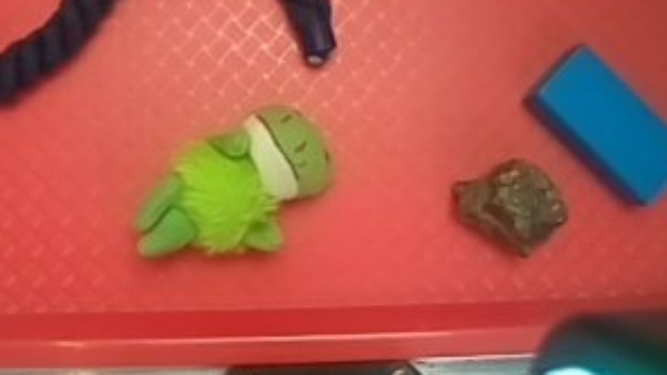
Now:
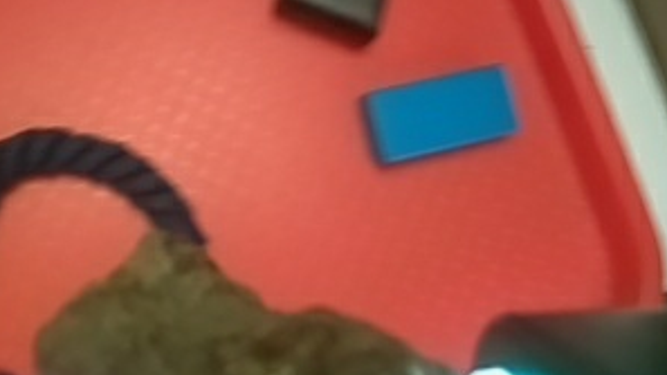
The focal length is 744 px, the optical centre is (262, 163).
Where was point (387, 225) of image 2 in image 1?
[514, 100]
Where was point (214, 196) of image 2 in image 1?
[355, 14]
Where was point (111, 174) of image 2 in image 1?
out of view
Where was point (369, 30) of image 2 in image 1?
out of view
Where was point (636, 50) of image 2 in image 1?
out of view
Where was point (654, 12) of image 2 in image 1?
out of view
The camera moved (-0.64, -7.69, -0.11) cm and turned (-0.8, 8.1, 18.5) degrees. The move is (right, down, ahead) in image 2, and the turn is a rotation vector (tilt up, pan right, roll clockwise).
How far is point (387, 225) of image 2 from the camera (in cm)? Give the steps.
In image 1: (514, 100)
Lens distortion: small
With the camera's turn undone = (514, 100) rotated by (0.8, -8.1, -18.5) degrees = (370, 34)
Disparity in y = 34 − 225 = -191 px
Pixels from centre = 34 − 163 = -129 px
Depth = (focal length × move down − pixels from centre × move ahead) ÷ disparity = (744 × (-7.69) − (-129) × (-0.11)) ÷ (-191) = (-5721.36 − 14.19) ÷ (-191) = -5735.55 ÷ (-191) = 30.0 cm
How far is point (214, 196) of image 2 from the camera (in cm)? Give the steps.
In image 1: (355, 14)
Lens distortion: small
With the camera's turn undone = (355, 14) rotated by (0.8, -8.1, -18.5) degrees = (198, -1)
Disparity in y = -1 − 196 = -197 px
Pixels from centre = -1 − 163 = -164 px
Depth = (focal length × move down − pixels from centre × move ahead) ÷ disparity = (744 × (-7.69) − (-164) × (-0.11)) ÷ (-197) = (-5721.36 − 18.04) ÷ (-197) = -5739.4 ÷ (-197) = 29.1 cm
